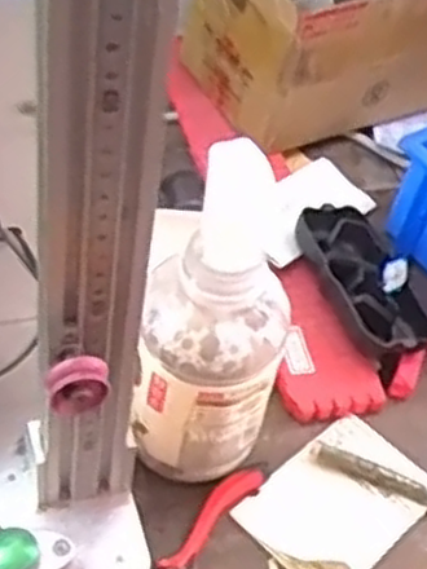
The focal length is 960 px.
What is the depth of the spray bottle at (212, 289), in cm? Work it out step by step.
Opposite edges: (243, 138), (192, 483)
Actual size: about 17.1 cm
Size in the image = sqrt((243 - 192)^2 + (483 - 138)^2) = 349 px
Depth = focal length * actual size / size in the image = 960 * 17.1 / 349 = 47.0 cm
